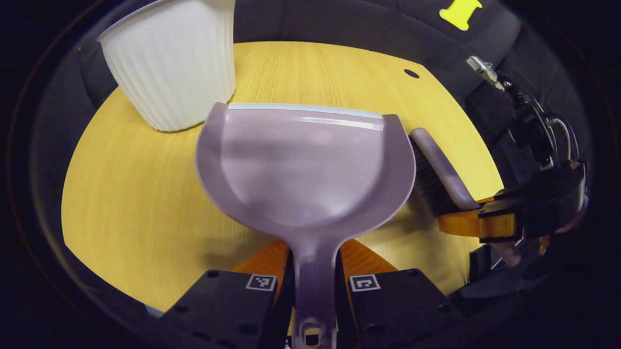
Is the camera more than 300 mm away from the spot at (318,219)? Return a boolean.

False

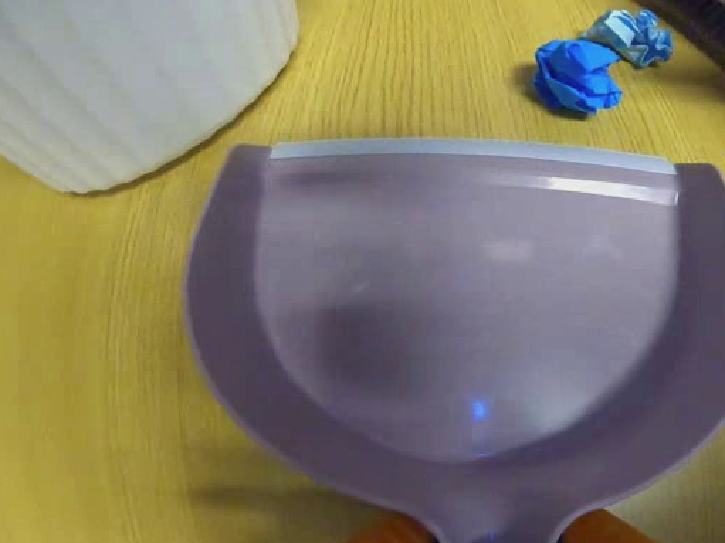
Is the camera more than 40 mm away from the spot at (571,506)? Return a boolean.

True

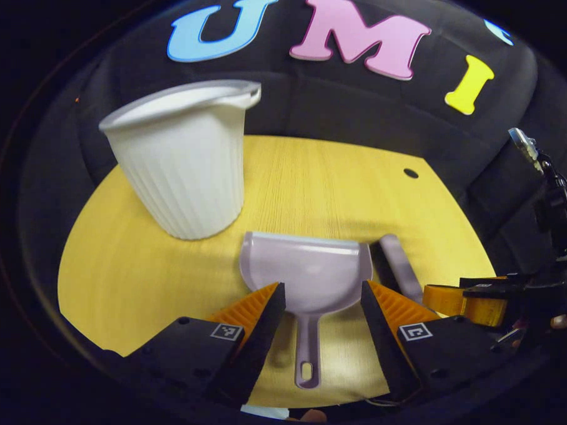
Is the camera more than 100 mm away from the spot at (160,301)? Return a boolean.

True

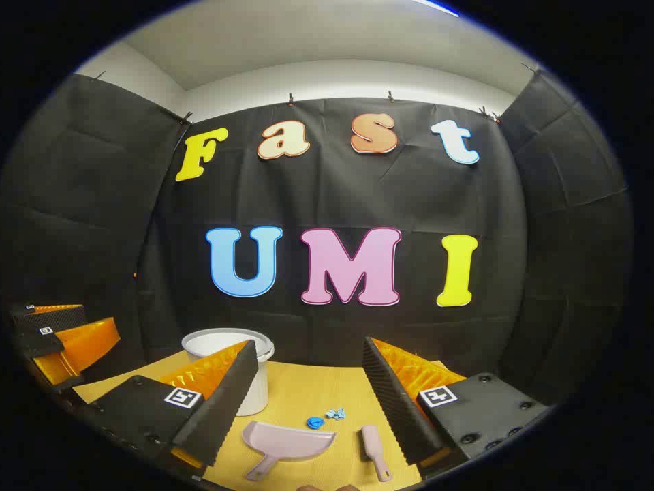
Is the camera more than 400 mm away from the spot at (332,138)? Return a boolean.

True

